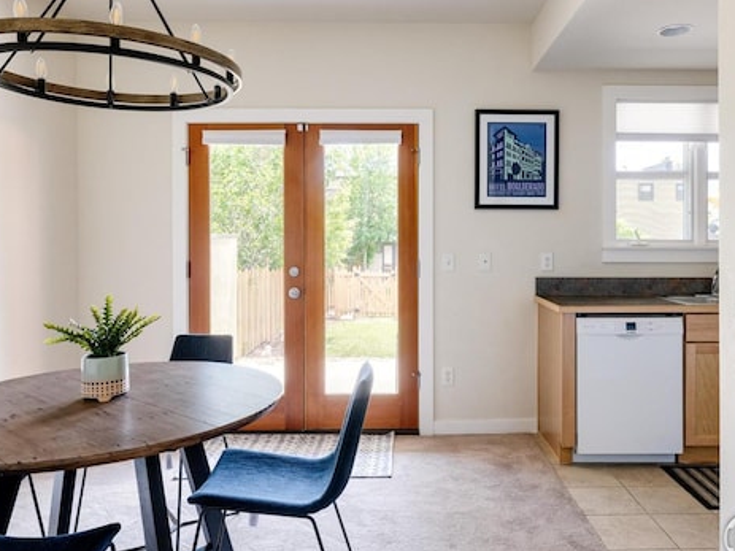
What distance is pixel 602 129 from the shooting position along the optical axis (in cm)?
349

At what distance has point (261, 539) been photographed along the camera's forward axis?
2.47 m

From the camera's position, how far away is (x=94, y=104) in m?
2.17

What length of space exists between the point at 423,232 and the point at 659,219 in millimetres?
1530

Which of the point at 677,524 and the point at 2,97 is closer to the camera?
the point at 677,524

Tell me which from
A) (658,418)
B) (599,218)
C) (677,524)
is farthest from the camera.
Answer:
(599,218)

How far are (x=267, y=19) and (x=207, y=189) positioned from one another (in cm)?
111

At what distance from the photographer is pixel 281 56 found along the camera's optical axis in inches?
141

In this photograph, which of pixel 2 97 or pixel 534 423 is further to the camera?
pixel 534 423

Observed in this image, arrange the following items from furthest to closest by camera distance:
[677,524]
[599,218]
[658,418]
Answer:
[599,218]
[658,418]
[677,524]

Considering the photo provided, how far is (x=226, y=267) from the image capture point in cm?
368

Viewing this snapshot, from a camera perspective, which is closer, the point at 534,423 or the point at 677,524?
the point at 677,524

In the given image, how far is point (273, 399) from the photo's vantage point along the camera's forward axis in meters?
2.00

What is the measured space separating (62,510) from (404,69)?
2.84 m

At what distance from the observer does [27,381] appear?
2280mm

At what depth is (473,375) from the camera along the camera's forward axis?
3.62 metres

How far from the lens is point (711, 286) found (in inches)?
135

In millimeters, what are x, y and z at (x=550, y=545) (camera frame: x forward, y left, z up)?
(2305, -739, -1086)

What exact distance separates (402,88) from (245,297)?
164 cm

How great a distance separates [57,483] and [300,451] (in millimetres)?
1429

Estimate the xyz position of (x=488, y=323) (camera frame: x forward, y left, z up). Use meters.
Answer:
(3.59, -0.77, -0.30)

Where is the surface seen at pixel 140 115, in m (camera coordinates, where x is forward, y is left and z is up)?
(3.65, 1.40, 1.00)

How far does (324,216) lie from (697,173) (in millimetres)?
2378
